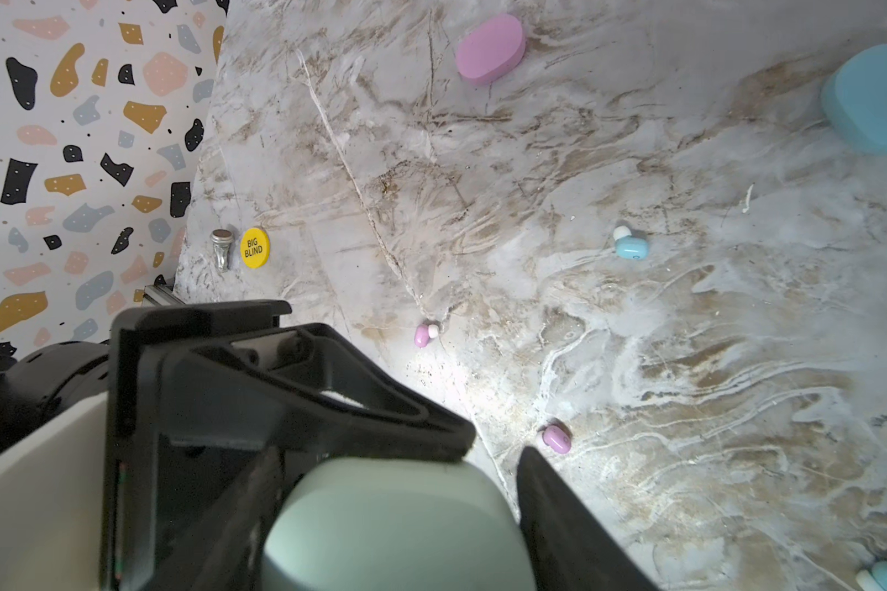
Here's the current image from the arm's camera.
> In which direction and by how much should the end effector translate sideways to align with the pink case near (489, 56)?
75 mm to the right.
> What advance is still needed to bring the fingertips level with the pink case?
298 mm.
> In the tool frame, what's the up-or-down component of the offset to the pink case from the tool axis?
90 mm up.
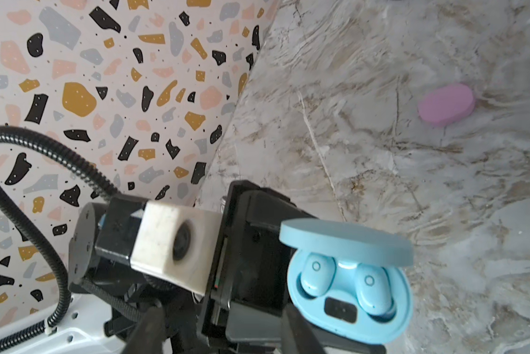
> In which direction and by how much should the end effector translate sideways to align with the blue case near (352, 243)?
53 mm to the right.
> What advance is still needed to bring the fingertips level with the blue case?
37 mm.
